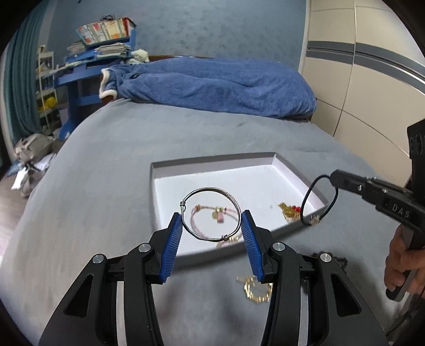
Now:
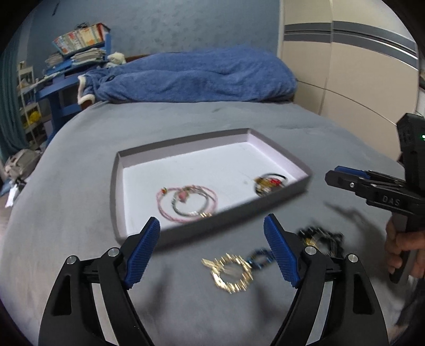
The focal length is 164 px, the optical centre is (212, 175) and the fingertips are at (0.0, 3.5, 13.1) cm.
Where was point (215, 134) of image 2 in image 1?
[244, 156]
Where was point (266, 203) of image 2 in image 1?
[289, 229]
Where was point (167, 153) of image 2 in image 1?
[199, 169]
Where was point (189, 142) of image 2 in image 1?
[220, 161]
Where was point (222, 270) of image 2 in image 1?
[253, 285]
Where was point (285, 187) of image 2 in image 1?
[305, 215]
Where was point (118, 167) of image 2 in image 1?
[151, 178]
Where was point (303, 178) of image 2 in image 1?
[321, 207]
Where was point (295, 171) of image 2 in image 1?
[314, 200]
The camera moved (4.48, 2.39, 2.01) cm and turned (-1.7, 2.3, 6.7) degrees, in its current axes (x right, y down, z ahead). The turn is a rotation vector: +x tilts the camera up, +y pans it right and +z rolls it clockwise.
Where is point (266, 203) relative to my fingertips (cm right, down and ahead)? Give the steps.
In image 1: (289, 229)
Lens distortion: too large to triangulate
Depth ≈ 20.5 cm
Right of the camera ≈ 7.1 cm
Down from the camera ≈ 3.7 cm
From the fingertips = (right, down, depth) − fingertips = (7.1, 3.7, 20.5) − (0.0, 3.5, 13.1) = (7.1, 0.2, 7.4) cm
Would the fingertips close on that exact spot? no
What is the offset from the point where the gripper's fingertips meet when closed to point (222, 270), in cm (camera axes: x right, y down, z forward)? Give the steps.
In image 1: (253, 285)
Lens distortion: too large to triangulate
Depth ≈ 14.6 cm
Right of the camera ≈ 1.0 cm
Down from the camera ≈ 9.6 cm
From the fingertips = (right, down, depth) − fingertips = (1.0, 9.6, 14.6) − (0.0, 3.5, 13.1) = (1.0, 6.1, 1.5) cm
Would the fingertips close on that exact spot? no
